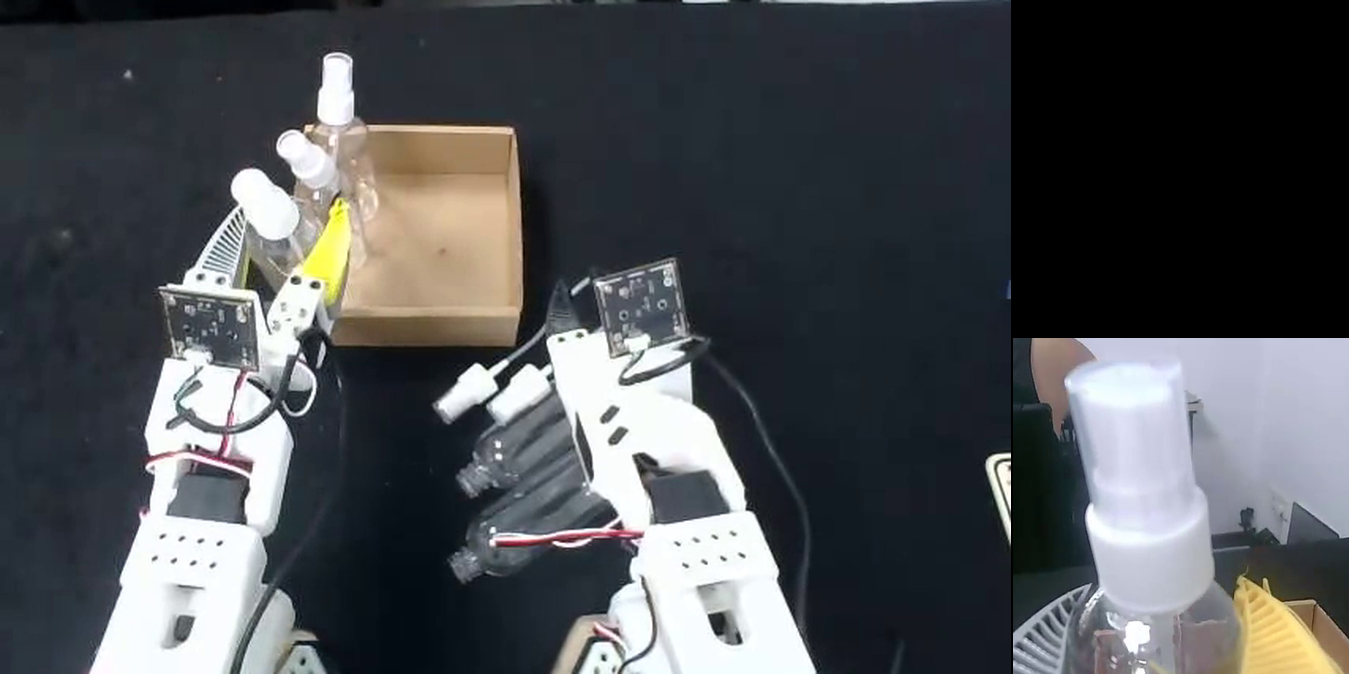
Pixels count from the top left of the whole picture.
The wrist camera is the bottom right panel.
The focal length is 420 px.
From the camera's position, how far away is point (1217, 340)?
1623 millimetres

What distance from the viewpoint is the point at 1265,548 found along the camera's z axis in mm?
483

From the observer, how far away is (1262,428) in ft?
5.453

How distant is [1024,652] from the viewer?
92mm

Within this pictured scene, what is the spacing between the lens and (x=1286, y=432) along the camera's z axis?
1484 mm

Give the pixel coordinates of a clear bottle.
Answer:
[1147,673]

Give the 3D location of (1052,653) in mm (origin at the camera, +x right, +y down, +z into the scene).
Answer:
(-29, 34, 94)

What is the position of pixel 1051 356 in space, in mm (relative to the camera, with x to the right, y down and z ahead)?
(-180, -207, 586)

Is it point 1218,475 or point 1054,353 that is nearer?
point 1054,353

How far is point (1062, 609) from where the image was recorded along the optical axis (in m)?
0.106

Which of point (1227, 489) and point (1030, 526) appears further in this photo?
point (1227, 489)

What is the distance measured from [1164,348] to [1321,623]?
153.9 cm

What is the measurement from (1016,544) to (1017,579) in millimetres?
140

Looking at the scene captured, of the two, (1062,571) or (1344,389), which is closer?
(1062,571)

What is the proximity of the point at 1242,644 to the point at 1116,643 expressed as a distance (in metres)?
0.030

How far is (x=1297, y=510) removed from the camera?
1.470 meters

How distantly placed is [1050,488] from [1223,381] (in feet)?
4.071

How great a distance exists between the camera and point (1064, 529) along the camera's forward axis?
61.5 centimetres
